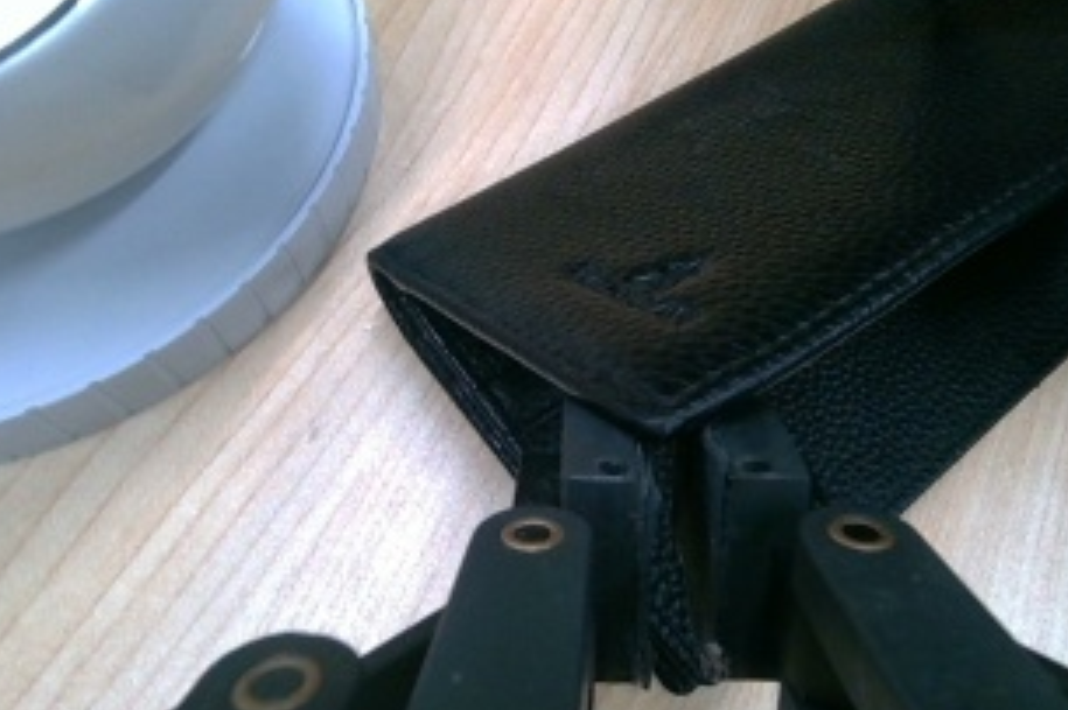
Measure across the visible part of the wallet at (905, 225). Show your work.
Actual size: about 8.9 cm
Endpoints: (790, 27), (1010, 406)
Size in pixels = sqrt((1010 - 790)^2 + (406 - 27)^2) = 438 px
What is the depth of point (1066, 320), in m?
0.162
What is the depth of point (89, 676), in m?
0.125
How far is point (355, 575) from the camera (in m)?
0.135
